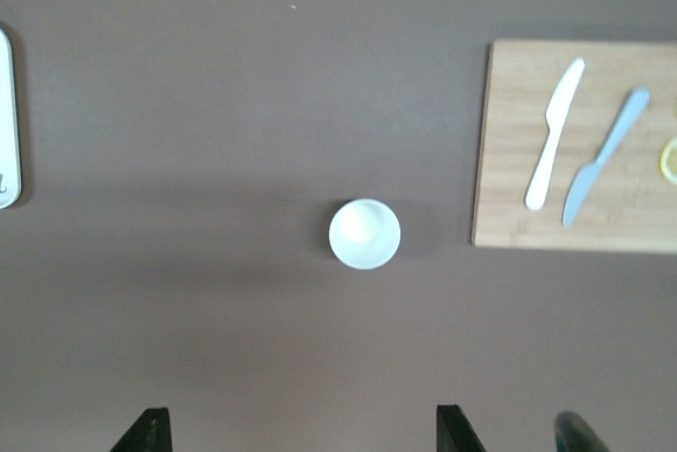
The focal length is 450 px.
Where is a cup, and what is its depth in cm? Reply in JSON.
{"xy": [365, 228], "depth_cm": 56.2}
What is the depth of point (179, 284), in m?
0.585
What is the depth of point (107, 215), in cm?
56.6
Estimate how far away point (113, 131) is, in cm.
54.3
